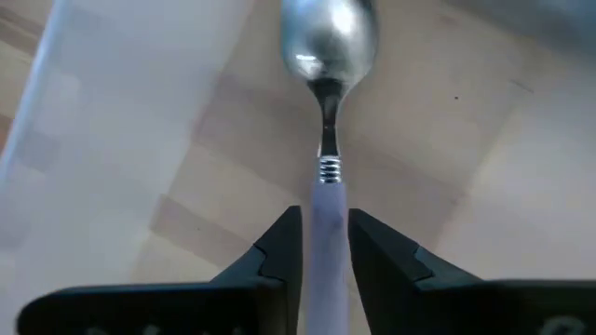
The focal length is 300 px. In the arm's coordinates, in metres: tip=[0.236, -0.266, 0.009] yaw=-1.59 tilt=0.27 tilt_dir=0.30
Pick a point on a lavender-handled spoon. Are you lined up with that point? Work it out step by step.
Lavender-handled spoon: at (328, 111)
Spot straight below the gripper: (332, 214)
Error right in the image ≈ -0.003 m
Error up in the image ≈ 0.039 m
Image right, in the arm's axes = (cos(yaw), sin(yaw)) = (cos(-1.59), sin(-1.59)) = (-0.019, -1.000)
Image up, in the arm's axes = (-sin(yaw), cos(yaw)) = (1.000, -0.019)
Move = error right * image right + error up * image up = -0.003 * (-0.019, -1.000) + 0.039 * (1.000, -0.019) = (0.039, 0.002) m
Target = tip + move = (0.236, -0.266) + (0.039, 0.002) = (0.275, -0.264) m
Length of the move = sqrt(0.039^2 + 0.002^2) = 0.039 m
Lined up (within 0.02 m)? 0.039 >= 0.02, so no
